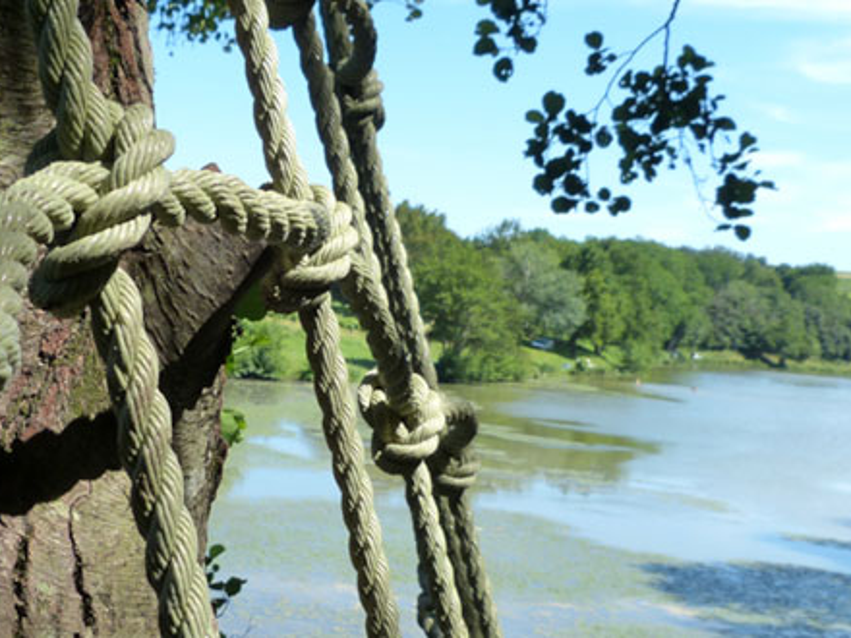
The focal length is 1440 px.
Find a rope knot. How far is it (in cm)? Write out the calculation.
Location: (111, 215)
Edges: (53, 312), (163, 130)
Span in pixels = √((163 - 53)² + (312 - 130)²) = 213 px
True span ≈ 8.0 cm
Distance from the camera = focal length · true span / span in pixels = 1440 · 8.0 / 213 = 54.1 cm
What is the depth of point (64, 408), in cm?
55.4
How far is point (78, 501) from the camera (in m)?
0.555
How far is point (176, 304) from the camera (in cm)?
56.3
